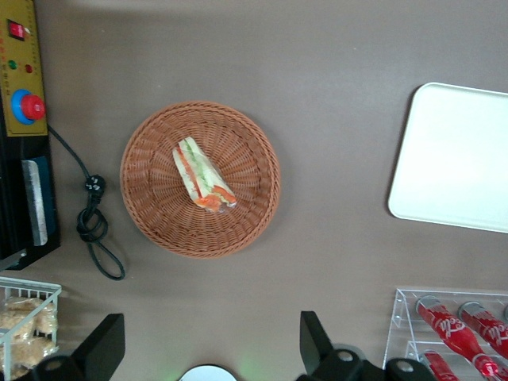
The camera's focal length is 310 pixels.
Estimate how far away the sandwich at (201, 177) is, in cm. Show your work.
True size ≈ 5.9 cm
Opposite edges: (186, 188), (214, 168)
Apparent size = √((214 − 186)² + (188 − 168)²) = 34 px
Depth = focal length × true size ÷ apparent size = 310 × 5.9 ÷ 34 = 53.8 cm
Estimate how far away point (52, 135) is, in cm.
60.1
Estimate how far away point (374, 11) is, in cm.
55.2
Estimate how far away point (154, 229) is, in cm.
59.2
